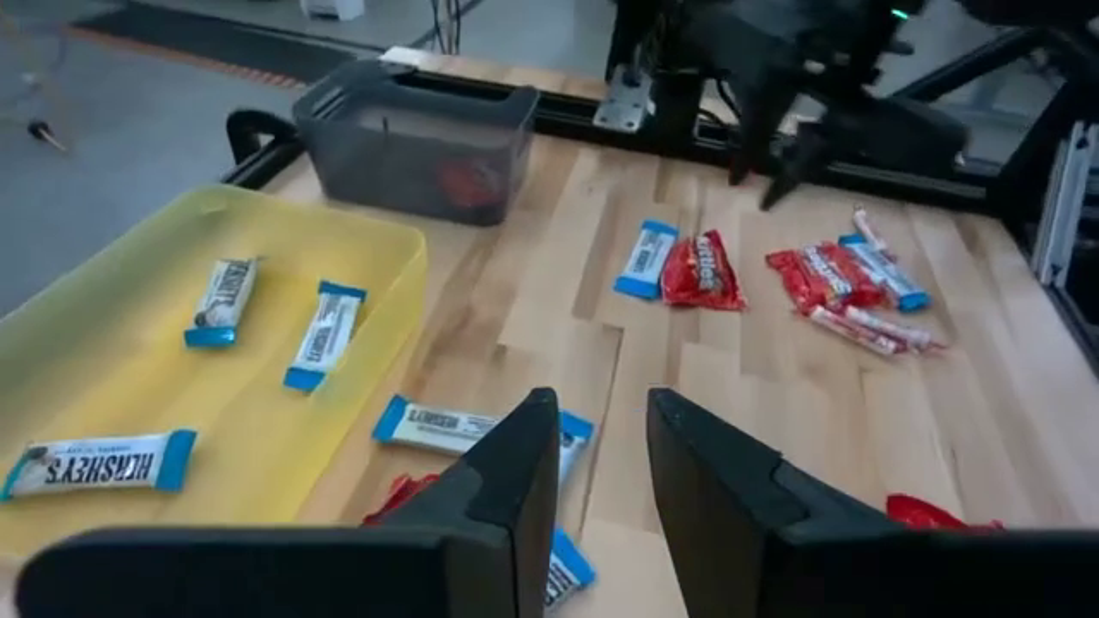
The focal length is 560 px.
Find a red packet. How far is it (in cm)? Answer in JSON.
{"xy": [699, 284], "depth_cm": 45.1}
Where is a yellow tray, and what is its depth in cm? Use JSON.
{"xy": [105, 376], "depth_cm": 35.6}
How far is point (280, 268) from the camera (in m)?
0.431
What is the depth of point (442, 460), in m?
0.331
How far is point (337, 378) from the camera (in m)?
0.304
